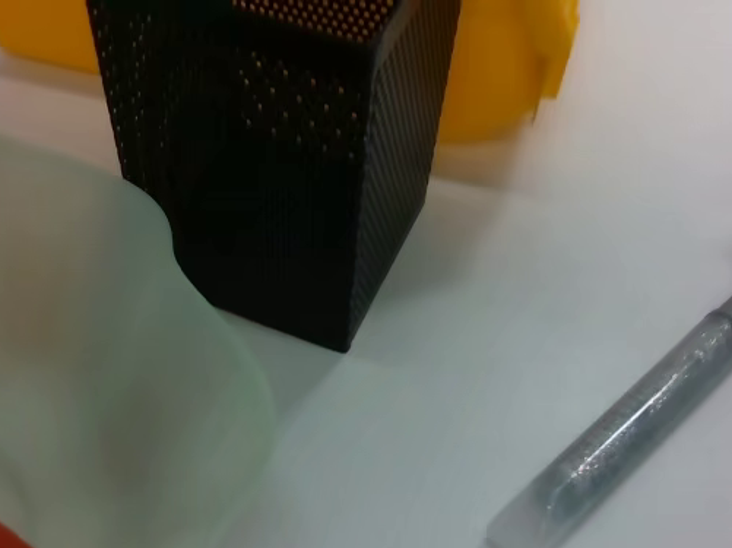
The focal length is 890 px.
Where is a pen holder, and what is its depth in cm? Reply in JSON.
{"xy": [285, 160], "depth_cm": 21.6}
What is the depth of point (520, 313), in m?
0.28
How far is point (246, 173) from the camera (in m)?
0.23
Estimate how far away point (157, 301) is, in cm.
21.8
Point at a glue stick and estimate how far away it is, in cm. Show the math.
Pixel: (627, 433)
Opposite edges: (612, 405), (656, 448)
Span in the image = sqrt((656 - 612)^2 + (448 - 405)^2) = 62 px
Real span ≈ 1.7 cm
Depth = focal length * real span / span in the image = 890 * 1.7 / 62 = 24.4 cm
